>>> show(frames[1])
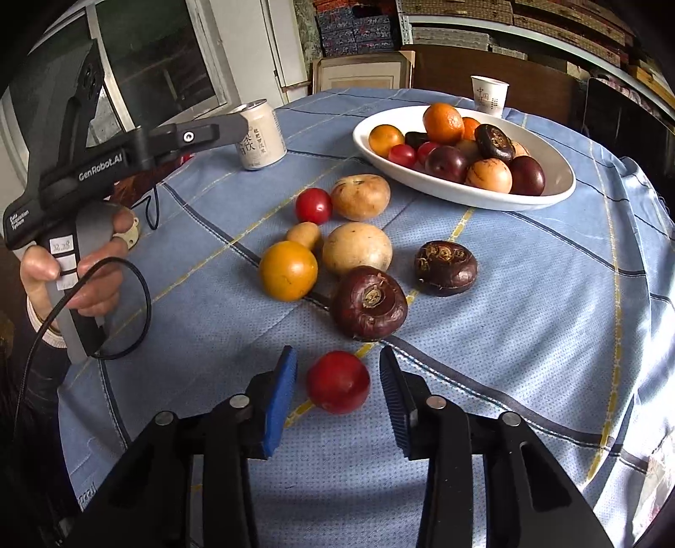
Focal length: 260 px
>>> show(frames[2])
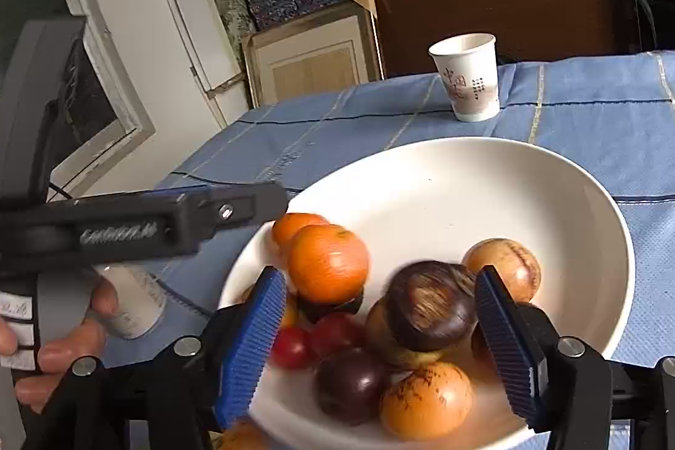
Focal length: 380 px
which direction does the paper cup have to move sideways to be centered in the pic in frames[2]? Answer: left
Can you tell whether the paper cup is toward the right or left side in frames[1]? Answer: right
